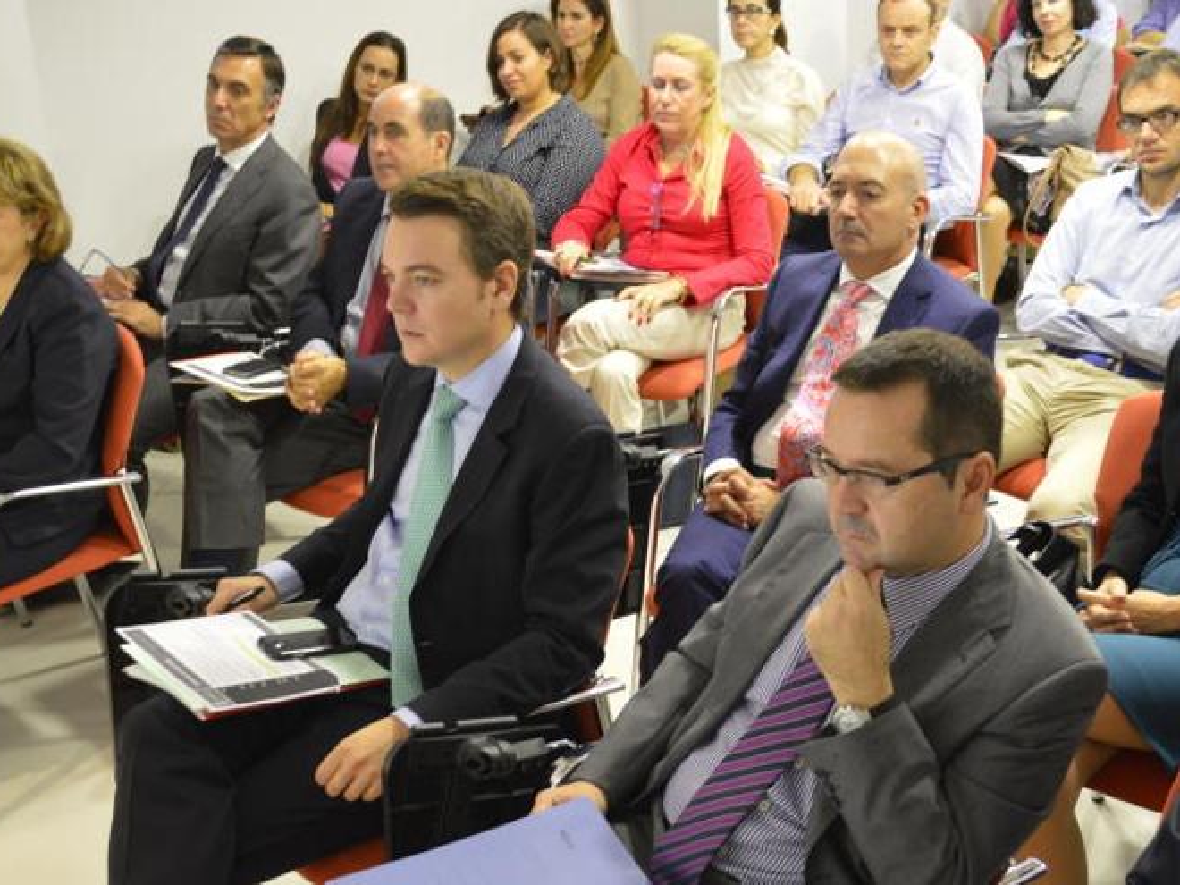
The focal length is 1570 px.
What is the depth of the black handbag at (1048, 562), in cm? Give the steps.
Edges: (1008, 535), (1077, 602)
Actual span ~ 15.4 cm
Span in pixels = sqrt((1077 - 1008)**2 + (602 - 535)**2) = 96 px
Distance = focal length * actual span / span in pixels = 1570 * 15.4 / 96 = 251.9 cm
